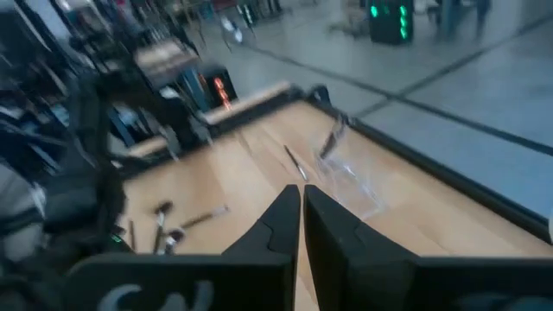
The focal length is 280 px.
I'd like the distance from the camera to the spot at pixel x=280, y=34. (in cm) 492.5 cm
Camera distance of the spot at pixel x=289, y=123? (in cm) 75.8 cm
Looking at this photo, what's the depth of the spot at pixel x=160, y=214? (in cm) 59.4 cm
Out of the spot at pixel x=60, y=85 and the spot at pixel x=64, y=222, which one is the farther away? The spot at pixel x=60, y=85
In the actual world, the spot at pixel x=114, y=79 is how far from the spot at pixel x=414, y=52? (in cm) 317.0 cm
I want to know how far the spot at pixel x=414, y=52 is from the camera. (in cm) 292.6 cm
